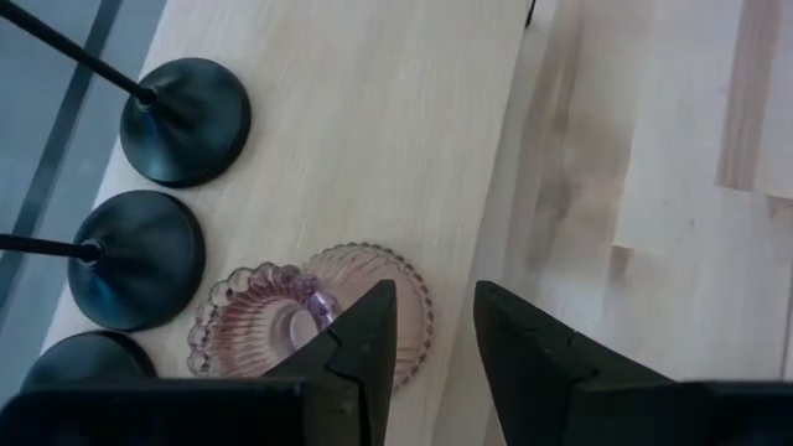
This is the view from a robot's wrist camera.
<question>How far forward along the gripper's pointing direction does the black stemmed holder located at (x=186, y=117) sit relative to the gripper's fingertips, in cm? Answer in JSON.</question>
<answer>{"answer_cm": 10.0}</answer>
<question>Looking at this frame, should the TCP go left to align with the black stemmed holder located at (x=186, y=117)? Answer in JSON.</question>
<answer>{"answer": true}</answer>
